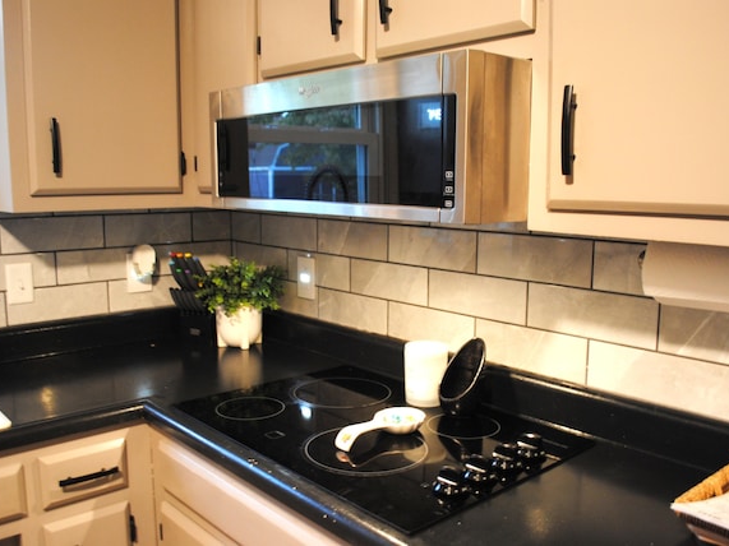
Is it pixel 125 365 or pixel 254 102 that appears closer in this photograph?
pixel 254 102

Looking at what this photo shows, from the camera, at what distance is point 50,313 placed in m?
2.12

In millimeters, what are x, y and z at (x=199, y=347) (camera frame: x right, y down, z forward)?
(-513, 233, 2208)

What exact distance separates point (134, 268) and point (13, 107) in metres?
0.67

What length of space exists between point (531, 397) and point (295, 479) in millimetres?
599

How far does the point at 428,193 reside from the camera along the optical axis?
49.8 inches

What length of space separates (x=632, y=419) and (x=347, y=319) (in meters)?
0.90

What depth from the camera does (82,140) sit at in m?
1.83

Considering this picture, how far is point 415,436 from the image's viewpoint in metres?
1.47

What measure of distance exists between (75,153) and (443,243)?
3.17 feet

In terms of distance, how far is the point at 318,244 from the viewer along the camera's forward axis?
2.16m

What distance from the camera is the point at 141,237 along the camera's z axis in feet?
7.51

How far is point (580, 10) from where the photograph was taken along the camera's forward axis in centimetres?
109

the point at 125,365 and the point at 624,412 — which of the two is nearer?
the point at 624,412

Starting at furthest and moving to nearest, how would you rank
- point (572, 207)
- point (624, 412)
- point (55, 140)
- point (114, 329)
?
point (114, 329) > point (55, 140) > point (624, 412) > point (572, 207)

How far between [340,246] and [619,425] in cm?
96

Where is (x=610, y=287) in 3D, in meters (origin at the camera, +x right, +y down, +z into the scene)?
(0.50, 0.03, 1.44)

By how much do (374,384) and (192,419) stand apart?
0.49 metres

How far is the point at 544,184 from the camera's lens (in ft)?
3.89

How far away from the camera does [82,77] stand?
1813 millimetres

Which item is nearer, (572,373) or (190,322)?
(572,373)

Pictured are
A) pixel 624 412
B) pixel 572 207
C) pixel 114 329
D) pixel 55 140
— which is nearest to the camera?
pixel 572 207

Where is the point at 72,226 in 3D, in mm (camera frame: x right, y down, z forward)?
(-879, -140, 2135)
